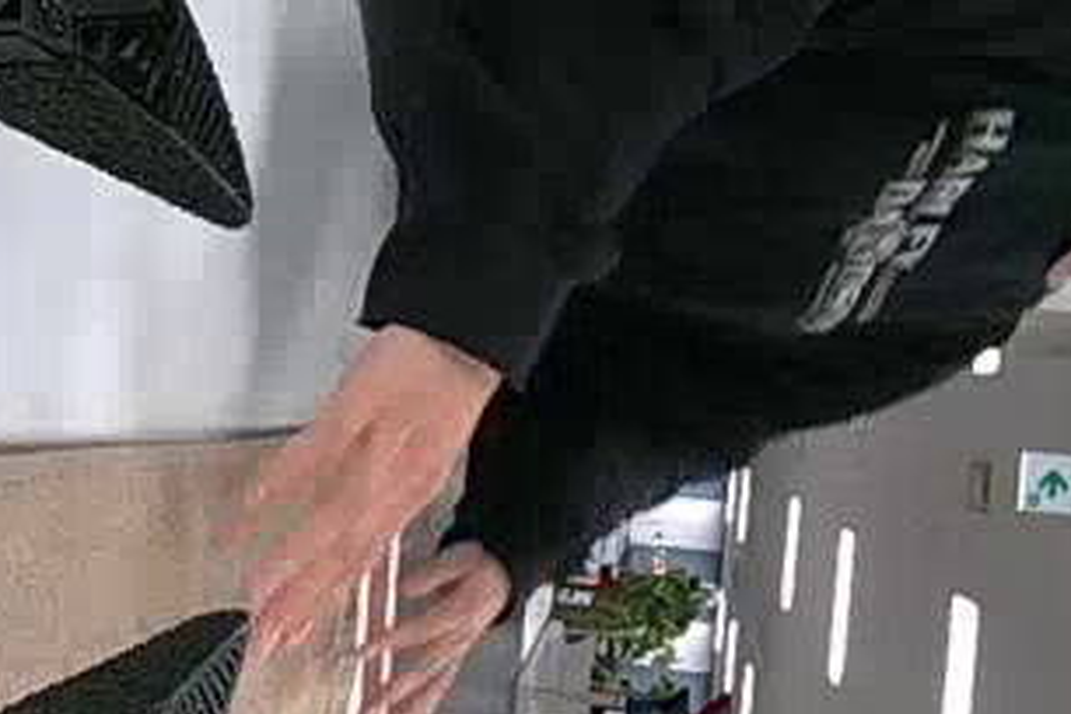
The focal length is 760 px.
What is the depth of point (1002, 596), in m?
3.54
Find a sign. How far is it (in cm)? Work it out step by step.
Pixel: (1055, 477)
Edges: (1055, 453), (1055, 516)
Span in the image = 516 − 453 = 63 px
Physical span ≈ 23.8 cm
Depth = focal length × physical span ÷ span in the image = 760 × 23.8 ÷ 63 = 287.1 cm
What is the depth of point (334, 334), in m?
0.53
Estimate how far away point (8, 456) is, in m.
0.27
